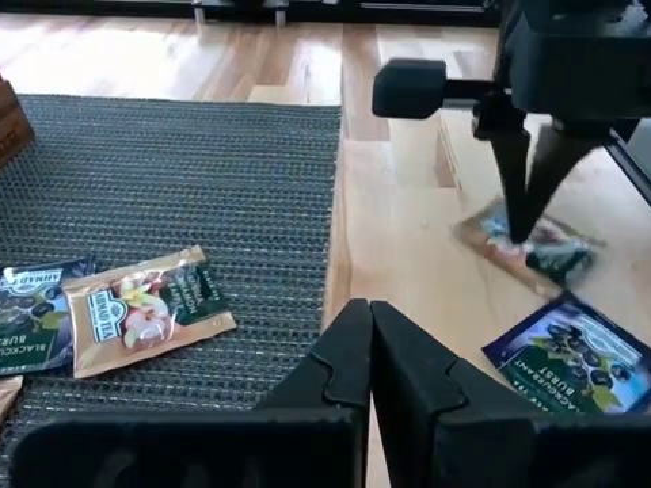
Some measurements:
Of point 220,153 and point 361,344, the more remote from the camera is point 220,153.
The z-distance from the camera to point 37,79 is 18.3 inches.
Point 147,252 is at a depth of 10.8 inches.
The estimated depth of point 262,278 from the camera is 10.1 inches.
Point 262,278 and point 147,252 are 3.0 inches apart.
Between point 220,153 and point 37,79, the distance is 10.3 inches.
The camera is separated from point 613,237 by 11.3 inches.
